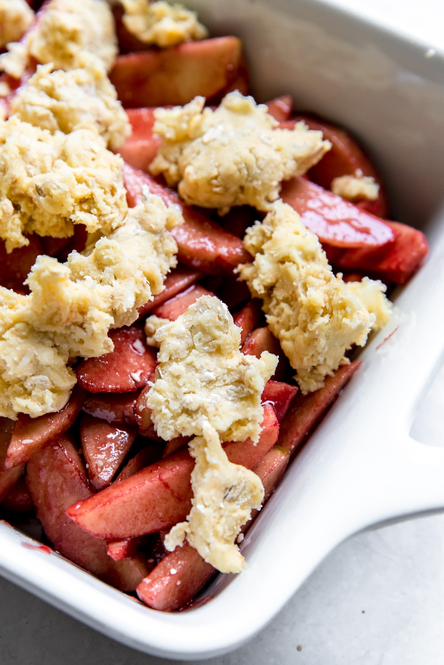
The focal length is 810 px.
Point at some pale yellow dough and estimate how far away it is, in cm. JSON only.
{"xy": [210, 415], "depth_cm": 26.4}
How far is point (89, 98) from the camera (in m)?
0.322
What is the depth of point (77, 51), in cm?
33.6
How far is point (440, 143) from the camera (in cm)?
33.9
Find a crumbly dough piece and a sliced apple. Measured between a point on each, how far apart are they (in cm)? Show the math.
Crumbly dough piece: at (303, 296), depth ≈ 28.7 cm
Sliced apple: at (158, 491), depth ≈ 26.8 cm
Offset in the image plane ≈ 8.2 cm
Depth offset = 28.7 − 26.8 = 1.9 cm
Distance = √(offset in the image plane² + depth offset²) = √(8.2² + 1.9²) = 8.4 cm
